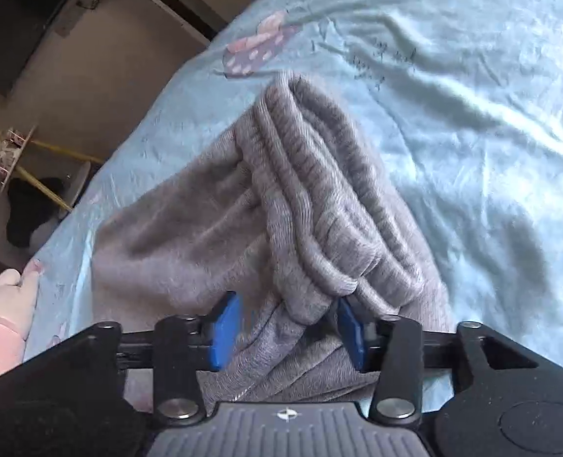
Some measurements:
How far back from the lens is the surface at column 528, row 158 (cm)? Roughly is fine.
17 cm.
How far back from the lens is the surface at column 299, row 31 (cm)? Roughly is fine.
42 cm.
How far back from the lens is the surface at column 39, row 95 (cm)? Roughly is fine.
166 cm.
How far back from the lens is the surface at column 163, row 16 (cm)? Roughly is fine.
158 cm.
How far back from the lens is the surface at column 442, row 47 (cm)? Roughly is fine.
25 cm.
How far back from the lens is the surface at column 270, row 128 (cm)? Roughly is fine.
18 cm.
